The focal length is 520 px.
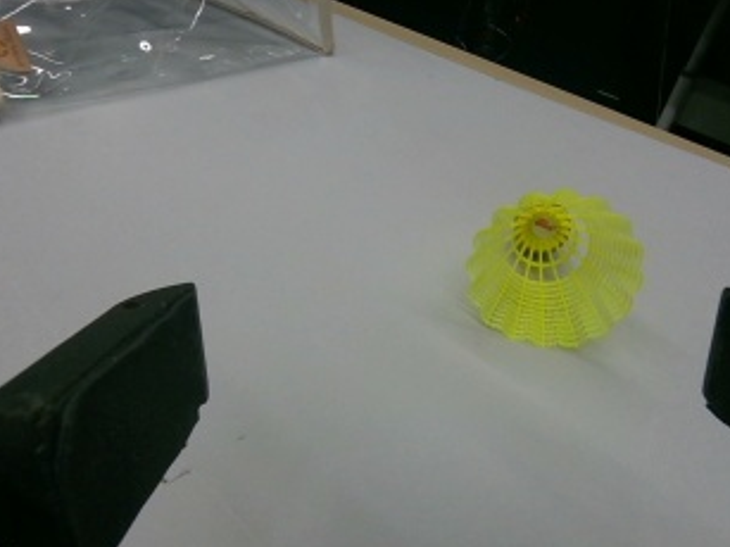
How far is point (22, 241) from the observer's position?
22.3cm

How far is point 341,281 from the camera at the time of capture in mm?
221

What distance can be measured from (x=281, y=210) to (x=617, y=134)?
266mm

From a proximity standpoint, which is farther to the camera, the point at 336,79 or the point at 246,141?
the point at 336,79

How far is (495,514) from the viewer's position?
5.92 inches

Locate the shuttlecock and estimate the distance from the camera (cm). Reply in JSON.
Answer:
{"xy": [555, 269], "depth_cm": 22.7}

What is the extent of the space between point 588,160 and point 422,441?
0.247 metres

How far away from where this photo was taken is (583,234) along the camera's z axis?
0.209 metres

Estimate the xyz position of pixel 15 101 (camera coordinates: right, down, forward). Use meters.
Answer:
(-0.199, -0.099, 0.311)

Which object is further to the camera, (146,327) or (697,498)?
(697,498)

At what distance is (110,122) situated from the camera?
1.007ft

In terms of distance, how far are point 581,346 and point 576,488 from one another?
0.064 metres

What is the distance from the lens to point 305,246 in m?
0.238

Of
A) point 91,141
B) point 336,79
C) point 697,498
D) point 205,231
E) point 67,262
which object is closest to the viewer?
point 697,498

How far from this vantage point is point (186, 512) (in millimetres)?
145

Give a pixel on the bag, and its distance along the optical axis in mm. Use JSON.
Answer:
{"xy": [122, 32], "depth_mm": 411}

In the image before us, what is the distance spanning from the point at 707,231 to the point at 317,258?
223 mm

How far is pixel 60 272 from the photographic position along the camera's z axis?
21.1 centimetres

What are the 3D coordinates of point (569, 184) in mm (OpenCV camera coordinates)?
(125, -54, 305)
